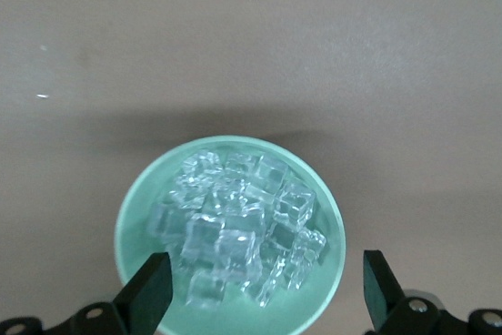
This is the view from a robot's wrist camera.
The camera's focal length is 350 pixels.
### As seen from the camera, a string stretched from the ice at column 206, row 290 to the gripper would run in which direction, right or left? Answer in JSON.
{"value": "right"}

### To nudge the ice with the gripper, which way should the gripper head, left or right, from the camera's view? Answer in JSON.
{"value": "left"}

